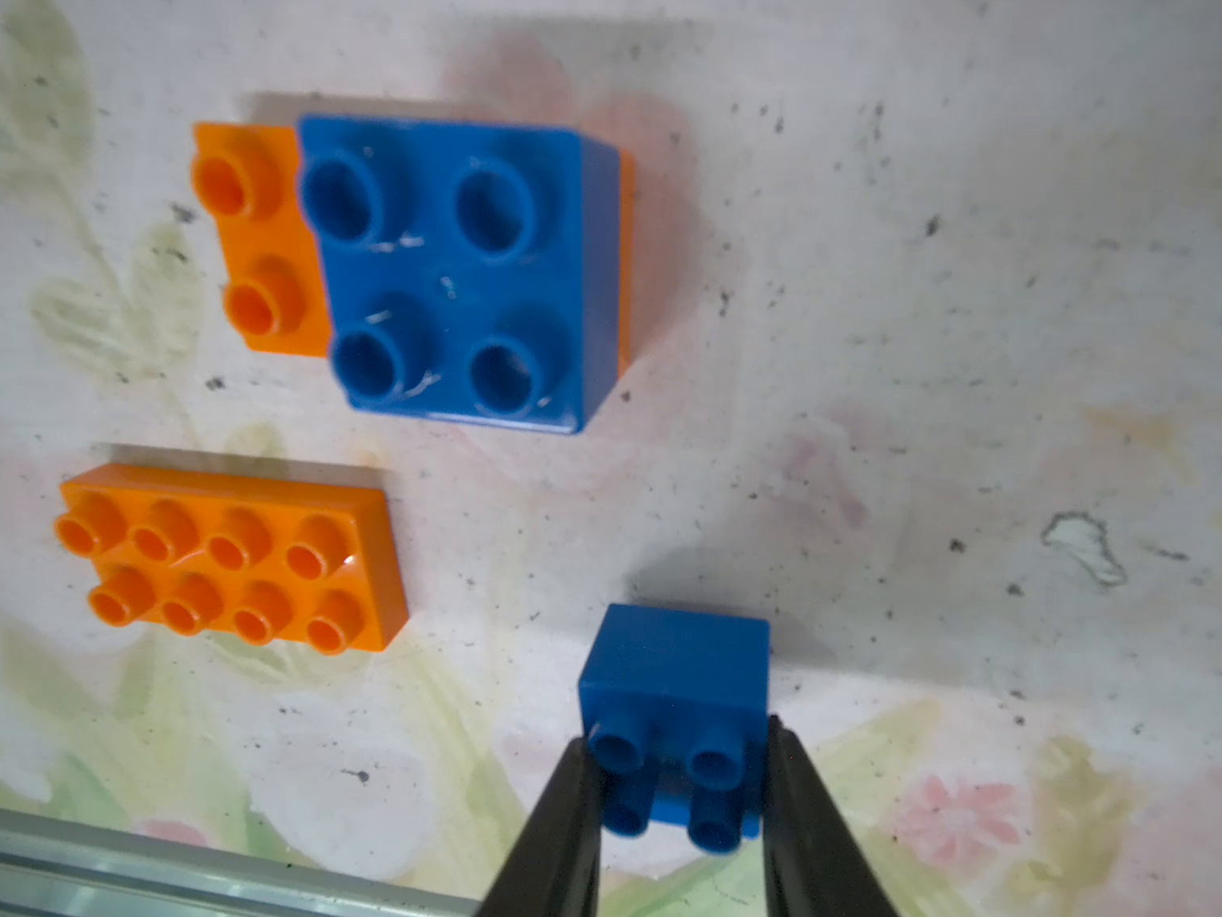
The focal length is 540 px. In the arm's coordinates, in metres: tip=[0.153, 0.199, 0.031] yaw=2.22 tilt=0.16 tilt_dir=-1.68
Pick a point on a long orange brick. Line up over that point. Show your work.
Long orange brick: at (235, 560)
Spot straight below the gripper: (677, 764)
Error right in the image ≈ -0.089 m
Error up in the image ≈ 0.026 m
Image right, in the arm's axes = (cos(yaw), sin(yaw)) = (cos(2.22), sin(2.22)) = (-0.605, 0.797)
Image up, in the arm's axes = (-sin(yaw), cos(yaw)) = (-0.797, -0.605)
Move = error right × image right + error up × image up = -0.089 × (-0.605, 0.797) + 0.026 × (-0.797, -0.605) = (0.033, -0.087) m
New position = tip + move = (0.153, 0.199) + (0.033, -0.087) = (0.186, 0.112) m
Distance to move = √(0.033² + (-0.087)²) = 0.093 m
Lined up before the move (within 0.02 m)? 0.093 ≥ 0.02, so no
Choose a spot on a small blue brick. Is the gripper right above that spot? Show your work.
Small blue brick: at (674, 653)
Spot straight below the gripper: (677, 764)
Error right in the image ≈ -0.002 m
Error up in the image ≈ 0.018 m
Image right, in the arm's axes = (cos(yaw), sin(yaw)) = (cos(2.22), sin(2.22)) = (-0.605, 0.797)
Image up, in the arm's axes = (-sin(yaw), cos(yaw)) = (-0.797, -0.605)
Move = error right × image right + error up × image up = -0.002 × (-0.605, 0.797) + 0.018 × (-0.797, -0.605) = (-0.013, -0.012) m
New position = tip + move = (0.153, 0.199) + (-0.013, -0.012) = (0.140, 0.187) m
Distance to move = √((-0.013)² + (-0.012)²) = 0.018 m
Lined up (within 0.02 m)? 0.018 < 0.02, so yes
